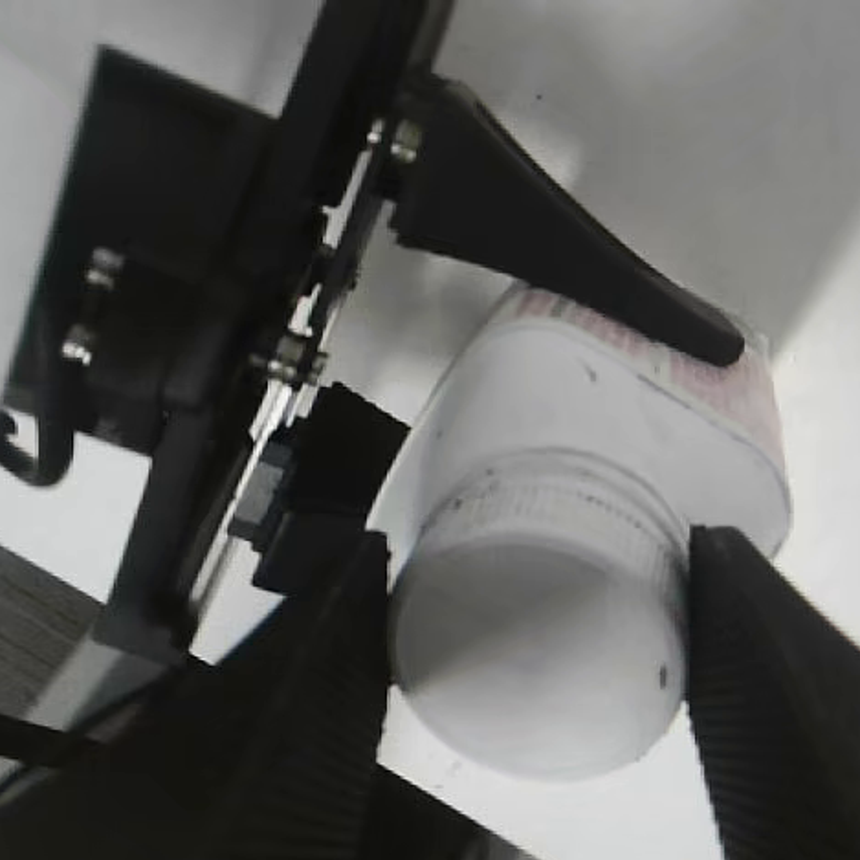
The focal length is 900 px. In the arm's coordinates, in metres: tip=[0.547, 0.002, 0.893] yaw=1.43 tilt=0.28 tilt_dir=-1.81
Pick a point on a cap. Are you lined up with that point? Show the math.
Cap: pixel (536, 644)
Where the gripper would land: (542, 595)
Error right in the image ≈ 0.004 m
Error up in the image ≈ 0.003 m
Image right, in the arm's axes = (cos(yaw), sin(yaw)) = (cos(1.43), sin(1.43)) = (0.140, 0.990)
Image up, in the arm's axes = (-sin(yaw), cos(yaw)) = (-0.990, 0.140)
Move = error right * image right + error up * image up = 0.004 * (0.140, 0.990) + 0.003 * (-0.990, 0.140) = (-0.002, 0.004) m
Goal = tip + move = (0.547, 0.002) + (-0.002, 0.004) = (0.545, 0.006) m
Length of the move = sqrt((-0.002)^2 + 0.004^2) = 0.004 m
Lined up (within 0.02 m)? 0.004 < 0.02, so yes
